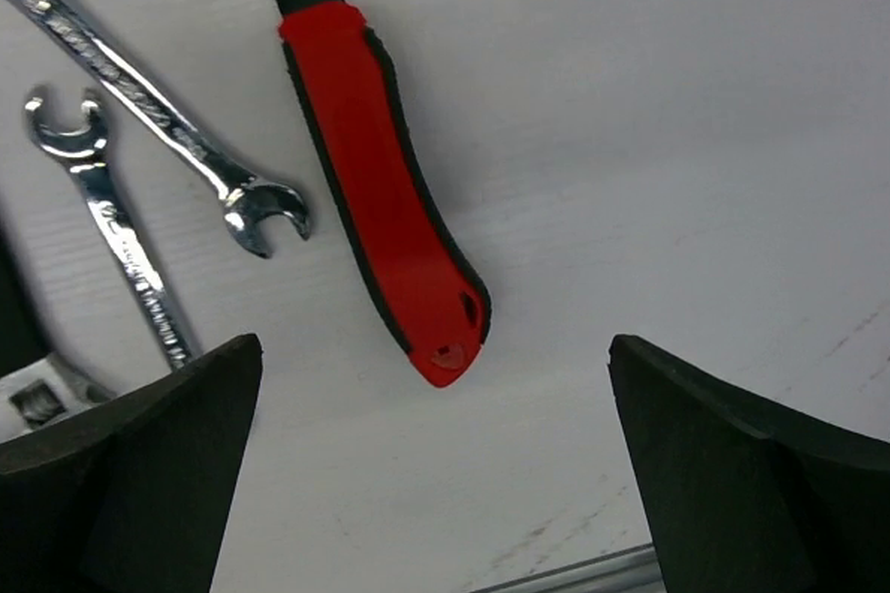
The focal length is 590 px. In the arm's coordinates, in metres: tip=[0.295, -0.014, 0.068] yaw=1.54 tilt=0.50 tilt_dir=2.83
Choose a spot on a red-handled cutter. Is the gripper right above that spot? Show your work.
Red-handled cutter: at (428, 294)
Where the gripper would land: (408, 262)
Error right in the image ≈ 0.007 m
Error up in the image ≈ -0.013 m
Image right, in the arm's axes = (cos(yaw), sin(yaw)) = (cos(1.54), sin(1.54)) = (0.031, 1.000)
Image up, in the arm's axes = (-sin(yaw), cos(yaw)) = (-1.000, 0.031)
Move = error right × image right + error up × image up = 0.007 × (0.031, 1.000) + (-0.013) × (-1.000, 0.031) = (0.013, 0.007) m
New position = tip + move = (0.295, -0.014) + (0.013, 0.007) = (0.308, -0.007) m
Distance to move = √(0.013² + 0.007²) = 0.015 m
Lined up (within 0.02 m)? 0.015 < 0.02, so yes
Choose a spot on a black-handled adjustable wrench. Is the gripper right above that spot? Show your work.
Black-handled adjustable wrench: at (39, 391)
Where the gripper would land: (408, 262)
Error right in the image ≈ -0.136 m
Error up in the image ≈ -0.046 m
Image right, in the arm's axes = (cos(yaw), sin(yaw)) = (cos(1.54), sin(1.54)) = (0.031, 1.000)
Image up, in the arm's axes = (-sin(yaw), cos(yaw)) = (-1.000, 0.031)
Move = error right × image right + error up × image up = -0.136 × (0.031, 1.000) + (-0.046) × (-1.000, 0.031) = (0.042, -0.137) m
New position = tip + move = (0.295, -0.014) + (0.042, -0.137) = (0.337, -0.151) m
Distance to move = √(0.042² + (-0.137)²) = 0.143 m
Lined up (within 0.02 m)? 0.143 ≥ 0.02, so no
